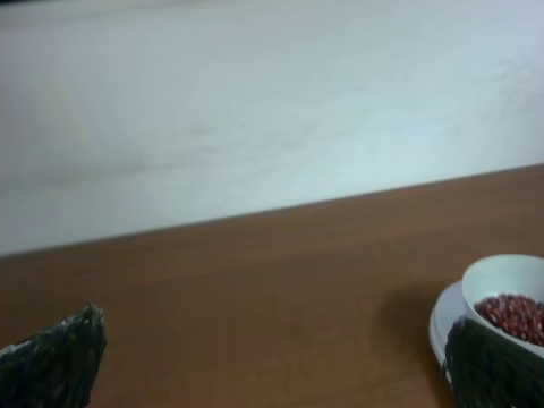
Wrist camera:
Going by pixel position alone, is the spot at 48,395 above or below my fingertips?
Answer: below
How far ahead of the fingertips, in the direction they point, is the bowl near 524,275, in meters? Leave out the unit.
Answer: 0.239
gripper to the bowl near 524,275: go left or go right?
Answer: right
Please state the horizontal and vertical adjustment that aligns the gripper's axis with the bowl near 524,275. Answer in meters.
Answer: right by 0.253 / down by 0.161
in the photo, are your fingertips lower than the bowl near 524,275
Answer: yes
